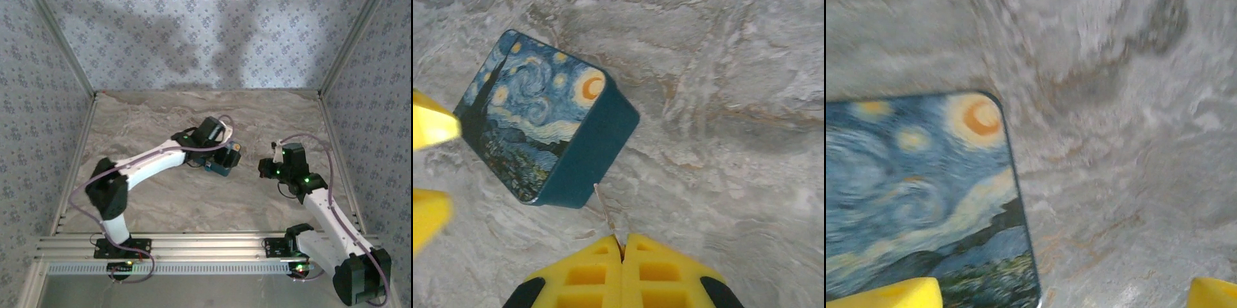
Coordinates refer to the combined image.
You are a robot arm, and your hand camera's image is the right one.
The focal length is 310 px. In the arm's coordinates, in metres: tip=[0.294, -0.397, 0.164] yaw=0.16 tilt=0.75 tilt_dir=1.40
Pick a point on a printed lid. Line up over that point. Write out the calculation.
Printed lid: pixel (905, 210)
Where the gripper would land: (1022, 279)
Gap right in the image ≈ -0.059 m
Gap up in the image ≈ 0.033 m
Image right, in the arm's axes = (cos(yaw), sin(yaw)) = (cos(0.16), sin(0.16)) = (0.987, 0.159)
Image up, in the arm's axes = (-sin(yaw), cos(yaw)) = (-0.159, 0.987)
Move = gap right * image right + gap up * image up = -0.059 * (0.987, 0.159) + 0.033 * (-0.159, 0.987) = (-0.063, 0.023) m
Target = tip + move = (0.294, -0.397) + (-0.063, 0.023) = (0.231, -0.374) m
Distance to move = sqrt((-0.063)^2 + 0.023^2) = 0.067 m
Lined up before the move (within 0.02 m)? 0.067 >= 0.02, so no
